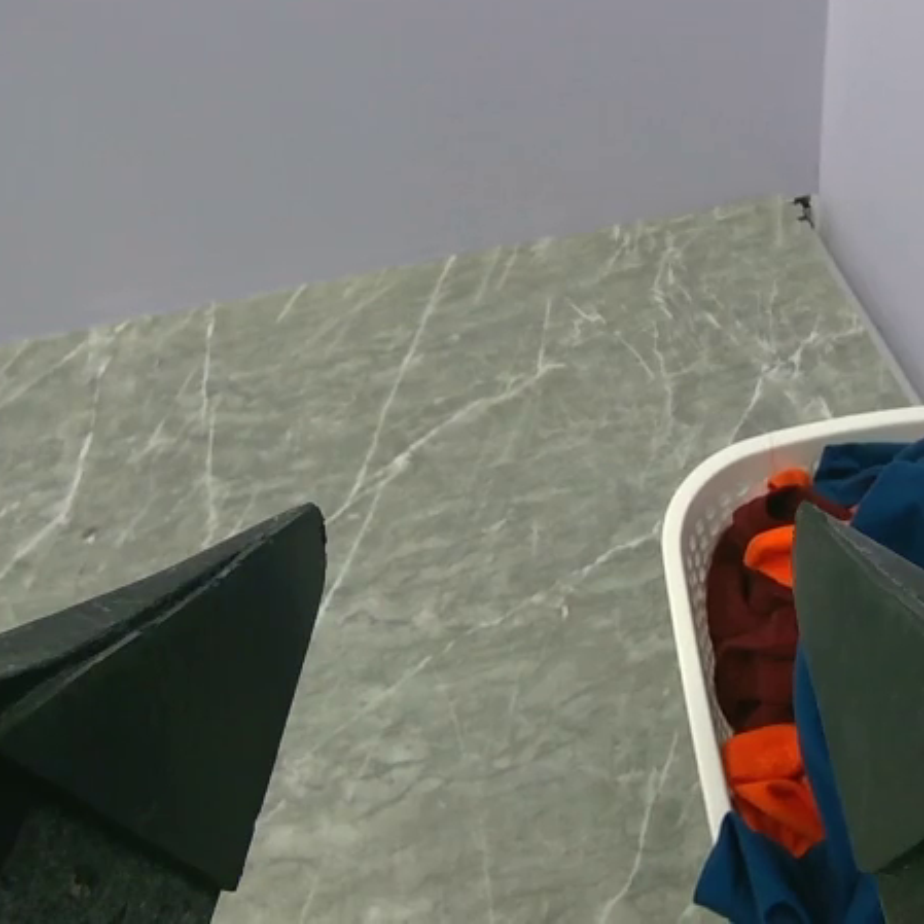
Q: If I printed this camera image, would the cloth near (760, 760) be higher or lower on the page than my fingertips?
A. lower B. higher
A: A. lower
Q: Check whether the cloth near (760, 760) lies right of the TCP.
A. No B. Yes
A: B. Yes
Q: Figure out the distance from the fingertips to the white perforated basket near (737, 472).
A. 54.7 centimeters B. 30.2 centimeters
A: B. 30.2 centimeters
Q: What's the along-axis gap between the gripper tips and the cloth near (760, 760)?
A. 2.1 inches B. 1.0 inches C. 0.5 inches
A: B. 1.0 inches
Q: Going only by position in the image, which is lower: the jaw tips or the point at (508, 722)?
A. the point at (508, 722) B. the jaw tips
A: A. the point at (508, 722)
